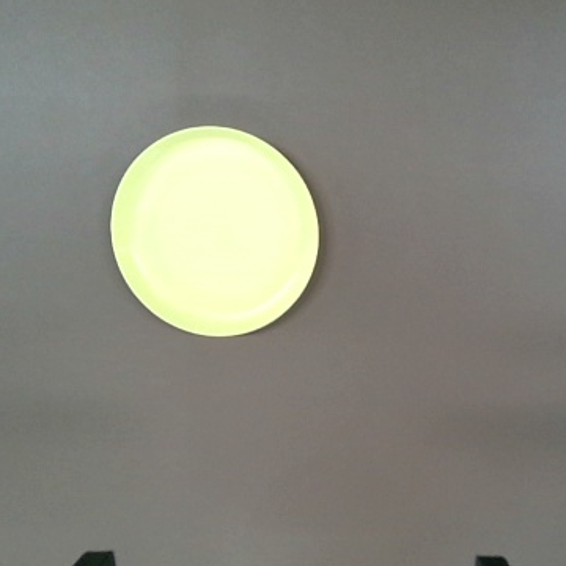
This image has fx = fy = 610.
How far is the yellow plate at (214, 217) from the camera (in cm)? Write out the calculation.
True span ≈ 18.7 cm
Opposite edges: (215, 126), (215, 335)
Span in the image = 335 - 126 = 209 px
Depth = focal length · true span / span in the image = 610 · 18.7 / 209 = 54.6 cm
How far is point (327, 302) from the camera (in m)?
0.58
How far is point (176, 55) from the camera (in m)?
0.52
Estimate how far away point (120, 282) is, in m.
0.57
